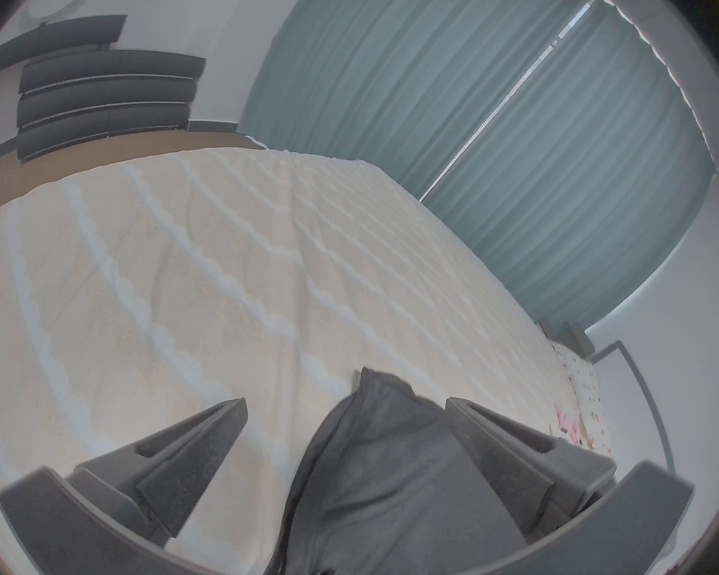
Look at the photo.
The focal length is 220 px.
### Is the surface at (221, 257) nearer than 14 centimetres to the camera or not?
Nope

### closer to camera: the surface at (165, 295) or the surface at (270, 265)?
The surface at (165, 295), I think.

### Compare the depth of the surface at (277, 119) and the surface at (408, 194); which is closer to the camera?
It looks like the surface at (408, 194) is nearer.

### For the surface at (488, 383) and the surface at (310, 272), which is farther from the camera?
the surface at (488, 383)

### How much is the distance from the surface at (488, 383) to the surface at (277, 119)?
Around 202.6 centimetres.

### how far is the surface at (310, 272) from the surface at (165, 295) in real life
Roughly 15.1 centimetres.

